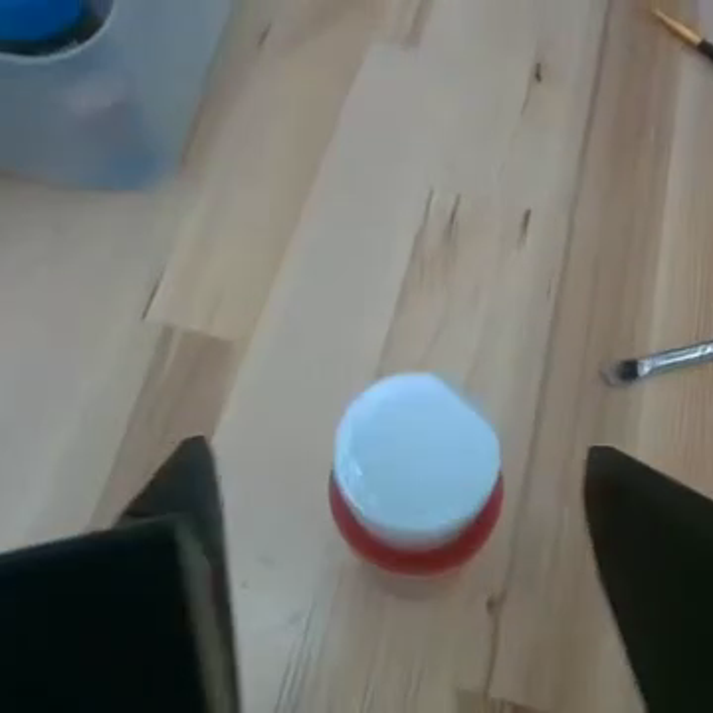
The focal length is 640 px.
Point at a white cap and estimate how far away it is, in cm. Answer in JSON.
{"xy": [416, 438], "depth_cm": 10.2}
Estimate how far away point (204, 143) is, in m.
0.248
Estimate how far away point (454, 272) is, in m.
0.227
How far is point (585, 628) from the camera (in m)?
0.182
